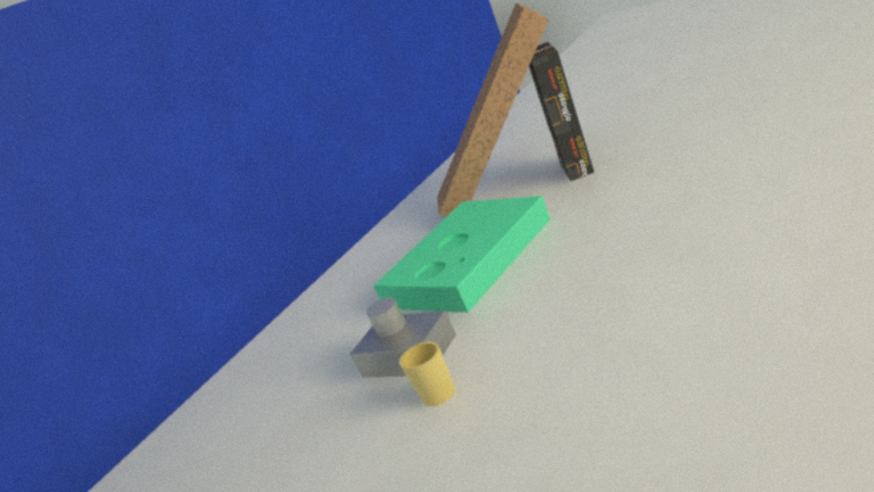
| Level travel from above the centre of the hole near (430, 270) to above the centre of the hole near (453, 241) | 5.6 centimeters |
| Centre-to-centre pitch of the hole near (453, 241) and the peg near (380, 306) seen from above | 14.6 centimeters |
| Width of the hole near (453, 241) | 3.5 centimeters |
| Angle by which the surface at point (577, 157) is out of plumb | 0 deg |
